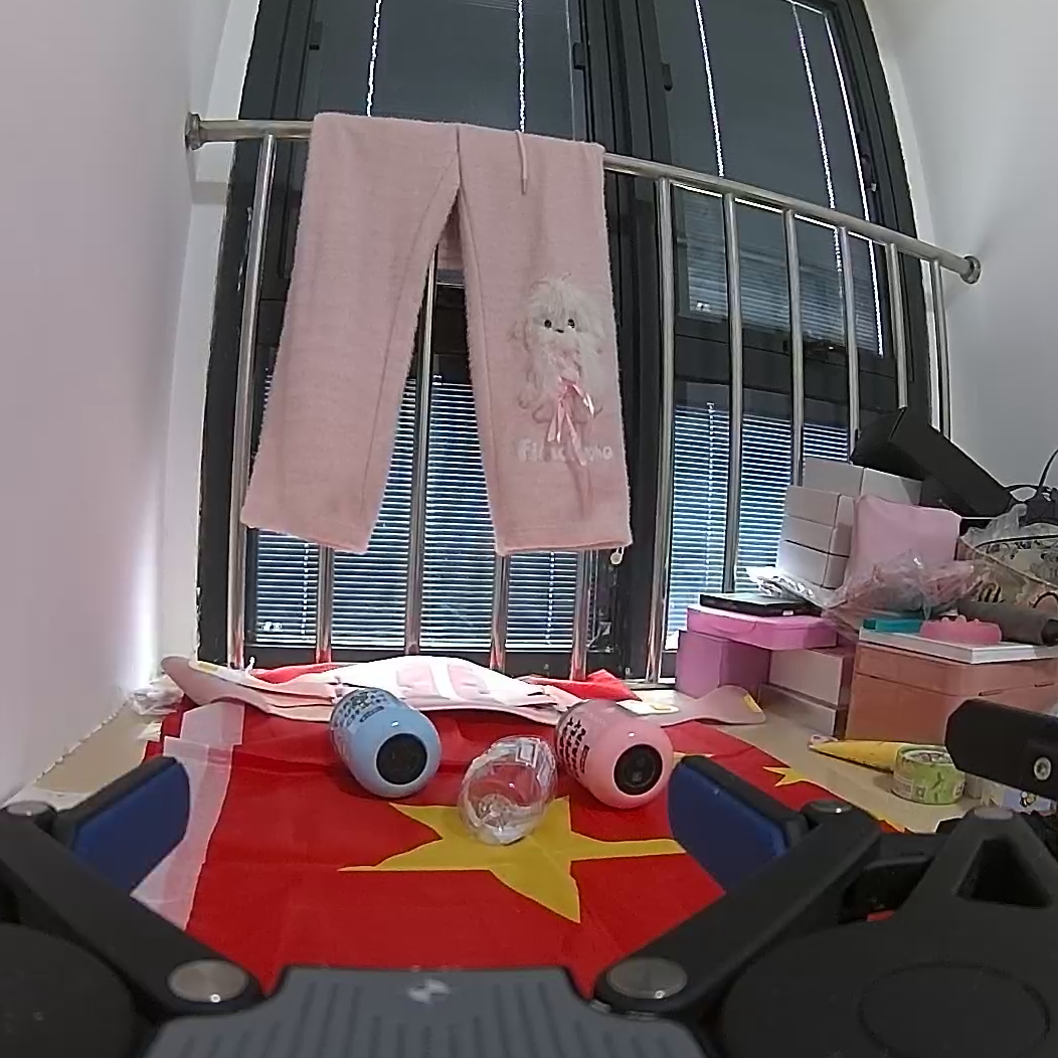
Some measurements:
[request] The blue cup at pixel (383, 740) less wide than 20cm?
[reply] Yes
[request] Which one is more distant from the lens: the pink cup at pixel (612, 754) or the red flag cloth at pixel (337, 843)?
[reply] The pink cup
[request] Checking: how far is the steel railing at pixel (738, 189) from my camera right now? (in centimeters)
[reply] 111.0cm
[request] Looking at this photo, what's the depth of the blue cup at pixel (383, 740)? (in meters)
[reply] 0.612m
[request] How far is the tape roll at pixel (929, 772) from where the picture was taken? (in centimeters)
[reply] 57.4cm
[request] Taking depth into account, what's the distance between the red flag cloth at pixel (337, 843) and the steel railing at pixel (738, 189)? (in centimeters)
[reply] 121.3cm
